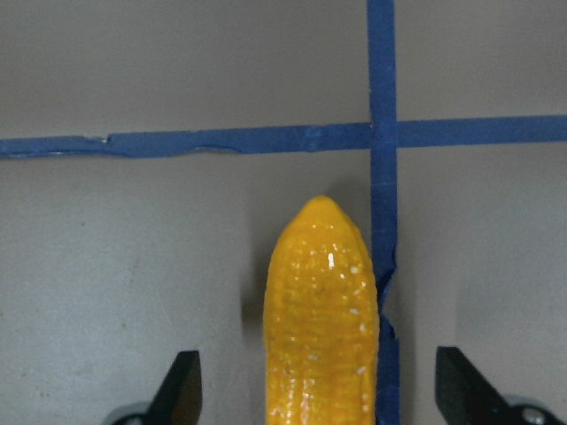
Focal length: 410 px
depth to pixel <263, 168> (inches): 5.9
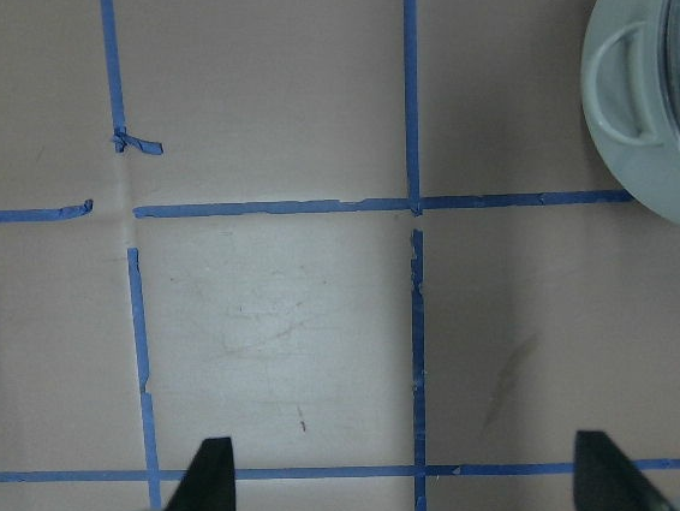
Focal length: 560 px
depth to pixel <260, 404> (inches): 19.5
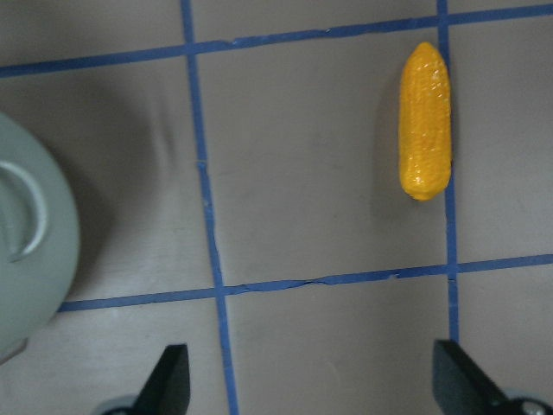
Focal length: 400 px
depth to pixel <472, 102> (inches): 15.1
